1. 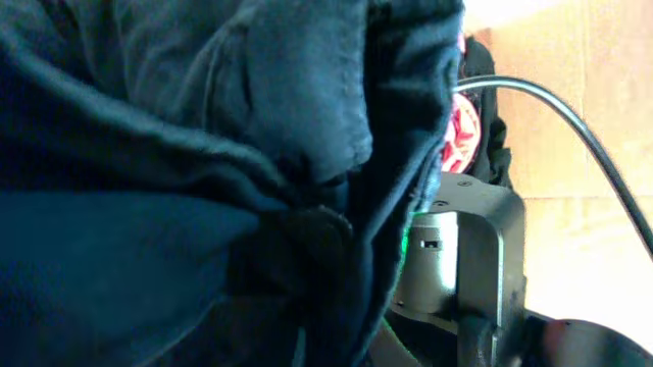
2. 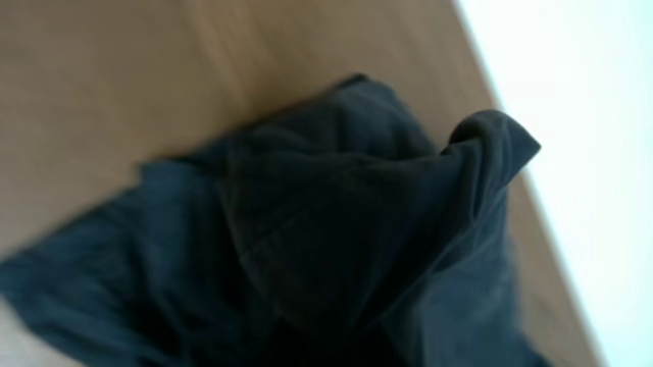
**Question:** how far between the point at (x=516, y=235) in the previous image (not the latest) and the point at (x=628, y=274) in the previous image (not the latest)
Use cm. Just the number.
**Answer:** 69.4

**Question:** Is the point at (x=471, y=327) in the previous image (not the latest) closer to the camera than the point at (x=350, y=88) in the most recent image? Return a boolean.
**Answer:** True

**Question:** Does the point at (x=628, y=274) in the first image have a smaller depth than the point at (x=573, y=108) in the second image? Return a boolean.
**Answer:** False

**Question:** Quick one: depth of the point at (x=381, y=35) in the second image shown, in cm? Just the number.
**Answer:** 34.9

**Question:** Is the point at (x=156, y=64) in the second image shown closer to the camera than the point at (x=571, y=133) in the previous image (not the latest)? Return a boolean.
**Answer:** True

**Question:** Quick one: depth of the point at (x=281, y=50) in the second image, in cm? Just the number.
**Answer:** 27.2

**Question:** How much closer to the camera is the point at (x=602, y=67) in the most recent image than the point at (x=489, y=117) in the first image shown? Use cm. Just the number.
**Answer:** 27.5

